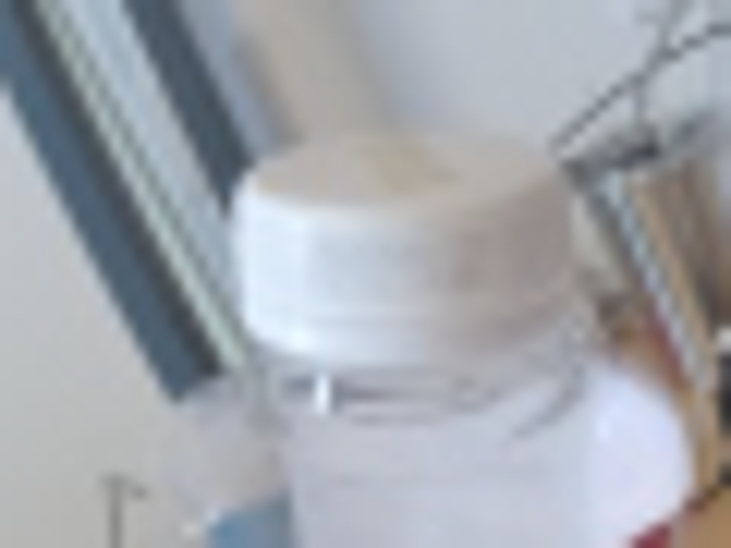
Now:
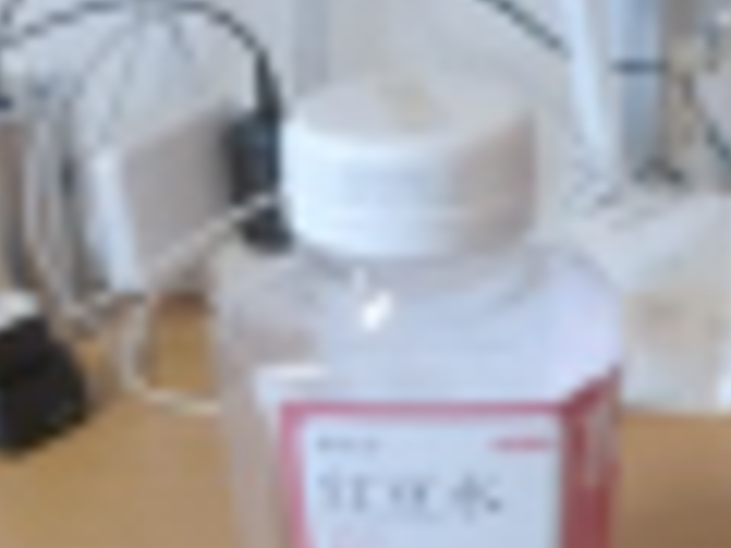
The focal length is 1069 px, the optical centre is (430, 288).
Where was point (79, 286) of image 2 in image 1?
out of view
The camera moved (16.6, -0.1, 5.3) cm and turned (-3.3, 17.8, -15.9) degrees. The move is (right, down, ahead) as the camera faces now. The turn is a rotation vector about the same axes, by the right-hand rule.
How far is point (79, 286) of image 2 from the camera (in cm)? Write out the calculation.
In image 1: out of view, so can't triangulate
Depth by eye ≈ 48.0 cm
